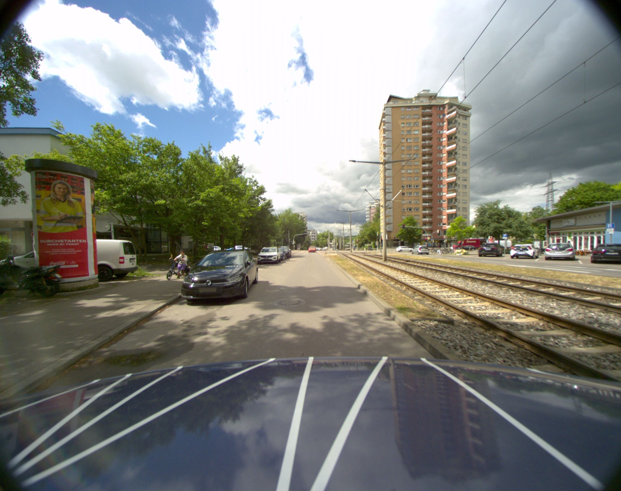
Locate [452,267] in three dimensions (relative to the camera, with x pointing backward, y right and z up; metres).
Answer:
(-14.08, 9.12, -1.26)

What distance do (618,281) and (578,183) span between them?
59.9 meters

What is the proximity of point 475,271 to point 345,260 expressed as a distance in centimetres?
1000

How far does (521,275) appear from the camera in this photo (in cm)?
996

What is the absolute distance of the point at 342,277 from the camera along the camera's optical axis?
10453 millimetres

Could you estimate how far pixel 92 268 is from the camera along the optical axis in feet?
25.2

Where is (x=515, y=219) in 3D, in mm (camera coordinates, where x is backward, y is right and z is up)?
(-36524, 34152, 4727)

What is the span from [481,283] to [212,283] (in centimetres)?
1016

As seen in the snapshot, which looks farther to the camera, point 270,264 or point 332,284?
point 270,264

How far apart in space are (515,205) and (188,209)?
1860 inches

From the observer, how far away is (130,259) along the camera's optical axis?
10355mm

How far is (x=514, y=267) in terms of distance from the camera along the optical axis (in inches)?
514

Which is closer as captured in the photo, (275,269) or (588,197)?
(275,269)

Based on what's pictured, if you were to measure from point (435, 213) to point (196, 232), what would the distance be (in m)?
81.6

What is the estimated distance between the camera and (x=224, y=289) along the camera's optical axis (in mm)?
5795

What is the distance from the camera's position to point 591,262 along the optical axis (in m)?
16.4

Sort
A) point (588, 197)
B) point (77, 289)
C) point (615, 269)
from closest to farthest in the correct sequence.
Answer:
point (77, 289)
point (615, 269)
point (588, 197)

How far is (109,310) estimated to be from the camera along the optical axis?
5560mm

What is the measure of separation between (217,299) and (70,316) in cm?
321

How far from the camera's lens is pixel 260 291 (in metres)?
8.10

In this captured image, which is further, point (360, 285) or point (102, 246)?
point (102, 246)

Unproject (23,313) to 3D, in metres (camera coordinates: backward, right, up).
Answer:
(-5.25, -6.94, -1.59)

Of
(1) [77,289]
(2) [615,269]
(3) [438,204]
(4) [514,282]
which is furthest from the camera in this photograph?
(3) [438,204]
